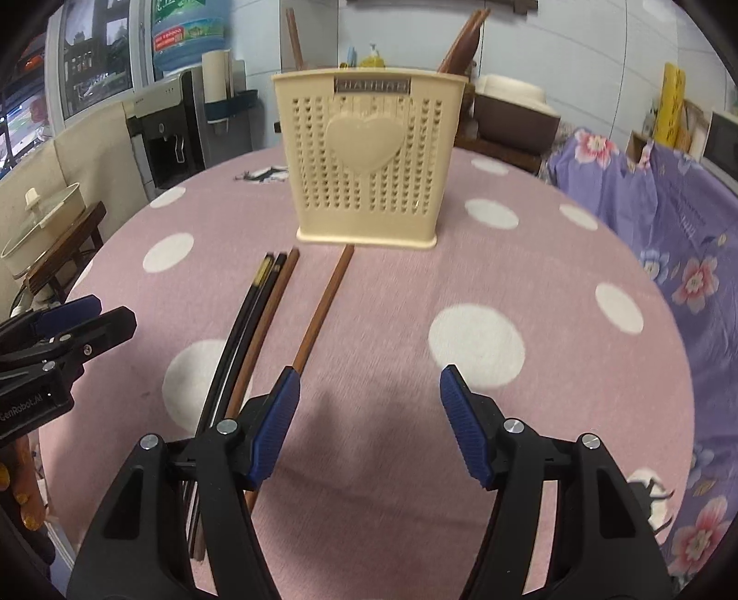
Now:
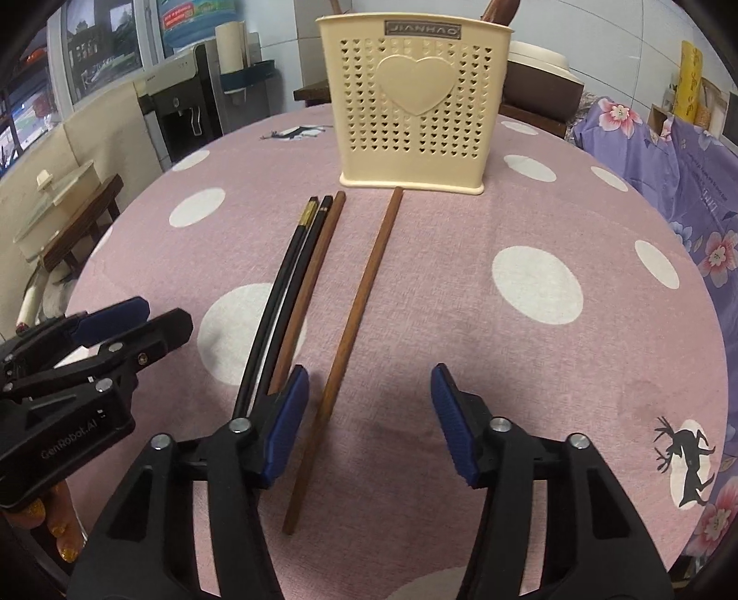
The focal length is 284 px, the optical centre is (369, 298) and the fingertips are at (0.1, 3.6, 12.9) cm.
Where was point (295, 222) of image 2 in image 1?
[250, 280]
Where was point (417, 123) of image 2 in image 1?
[367, 181]
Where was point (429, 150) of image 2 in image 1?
[379, 208]
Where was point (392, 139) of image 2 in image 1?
[344, 197]
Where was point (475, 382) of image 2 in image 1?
[398, 444]
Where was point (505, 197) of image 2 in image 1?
[458, 250]
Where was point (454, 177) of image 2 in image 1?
[405, 232]
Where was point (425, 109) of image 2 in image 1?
[374, 167]
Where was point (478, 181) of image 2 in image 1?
[430, 235]
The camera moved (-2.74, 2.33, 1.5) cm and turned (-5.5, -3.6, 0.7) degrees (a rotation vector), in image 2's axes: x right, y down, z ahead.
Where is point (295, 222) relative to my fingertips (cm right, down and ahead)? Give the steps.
In image 1: (250, 280)
Lens distortion: too large to triangulate
Depth: about 21.5 cm
Right of the camera: about -5.9 cm
Down from the camera: about -6.1 cm
From the fingertips = (right, down, depth) - fingertips = (-5.9, -6.1, 21.5) - (0.1, 3.6, 12.9) = (-6.0, -9.7, 8.6) cm
Would closing now pinch that exact spot? no
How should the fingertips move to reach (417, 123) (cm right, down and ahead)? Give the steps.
In image 1: (367, 181)
Lens distortion: too large to triangulate
Depth: about 18.9 cm
Right of the camera: about 3.7 cm
Down from the camera: about -13.7 cm
From the fingertips = (right, down, depth) - fingertips = (3.7, -13.7, 18.9) - (0.1, 3.6, 12.9) = (3.6, -17.3, 6.0) cm
Would closing now pinch that exact spot? no
